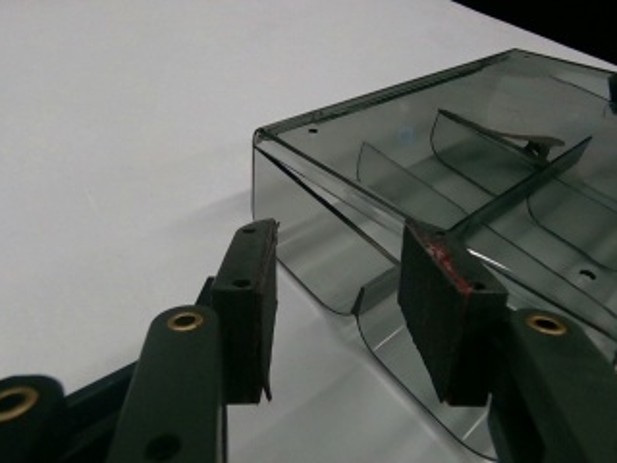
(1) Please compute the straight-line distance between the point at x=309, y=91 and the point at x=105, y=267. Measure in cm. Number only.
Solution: 18
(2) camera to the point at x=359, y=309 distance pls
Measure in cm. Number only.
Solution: 13
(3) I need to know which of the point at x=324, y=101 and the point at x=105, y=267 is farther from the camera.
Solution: point at x=324, y=101
